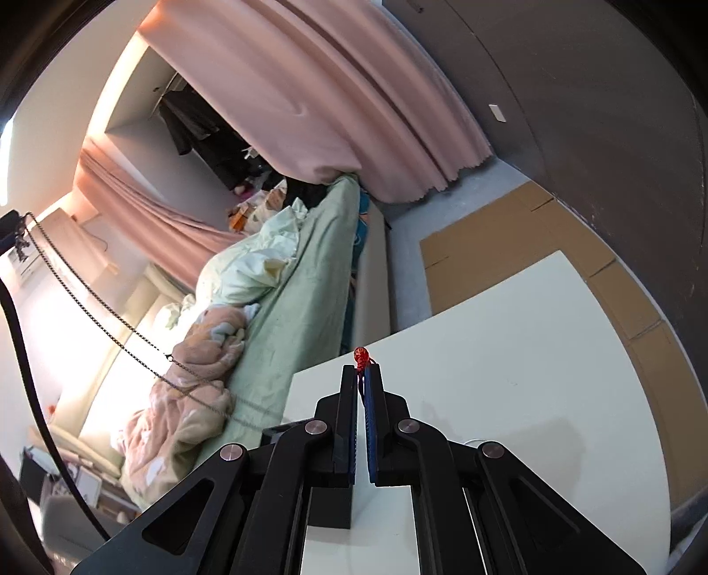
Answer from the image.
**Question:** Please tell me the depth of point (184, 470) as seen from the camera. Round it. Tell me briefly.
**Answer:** I'd say 42 centimeters.

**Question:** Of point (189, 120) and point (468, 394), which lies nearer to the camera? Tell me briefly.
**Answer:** Point (468, 394) sits closer.

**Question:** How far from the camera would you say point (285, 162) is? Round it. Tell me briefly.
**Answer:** Roughly 127 centimeters from the viewpoint.

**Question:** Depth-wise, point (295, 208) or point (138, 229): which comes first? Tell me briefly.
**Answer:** I'd say point (295, 208).

